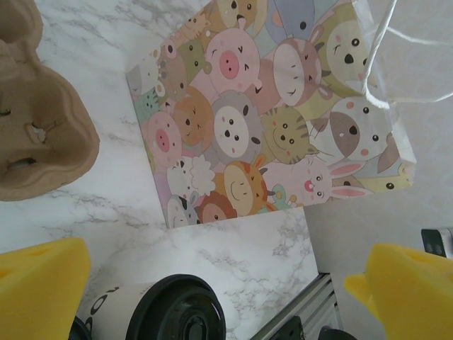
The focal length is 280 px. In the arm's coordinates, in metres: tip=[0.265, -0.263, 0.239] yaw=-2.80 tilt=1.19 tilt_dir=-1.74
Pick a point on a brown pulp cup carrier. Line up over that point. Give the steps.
Brown pulp cup carrier: pixel (49, 139)
Where the gripper would land: (18, 273)
Error right in the image ≈ -0.013 m (measured parallel to the ground, though from here the point appears right of the landing spot)
Error up in the image ≈ 0.114 m
Image right, in the arm's axes = (cos(yaw), sin(yaw)) = (cos(-2.80), sin(-2.80)) = (-0.942, -0.335)
Image up, in the arm's axes = (-sin(yaw), cos(yaw)) = (0.335, -0.942)
Move = error right × image right + error up × image up = -0.013 × (-0.942, -0.335) + 0.114 × (0.335, -0.942) = (0.050, -0.103) m
Goal = tip + move = (0.265, -0.263) + (0.050, -0.103) = (0.315, -0.366) m
Distance to move = √(0.050² + (-0.103)²) = 0.114 m
Lined up already (within 0.02 m)? 0.114 ≥ 0.02, so no
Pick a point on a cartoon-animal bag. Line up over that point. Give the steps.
Cartoon-animal bag: pixel (257, 123)
Where the gripper would land: (18, 273)
Error right in the image ≈ 0.107 m
Error up in the image ≈ 0.132 m
Image right, in the arm's axes = (cos(yaw), sin(yaw)) = (cos(-2.80), sin(-2.80)) = (-0.942, -0.335)
Image up, in the arm's axes = (-sin(yaw), cos(yaw)) = (0.335, -0.942)
Move = error right × image right + error up × image up = 0.107 × (-0.942, -0.335) + 0.132 × (0.335, -0.942) = (-0.057, -0.160) m
Goal = tip + move = (0.265, -0.263) + (-0.057, -0.160) = (0.208, -0.423) m
Distance to move = √((-0.057)² + (-0.160)²) = 0.170 m
Lined up already (within 0.02 m)? 0.170 ≥ 0.02, so no
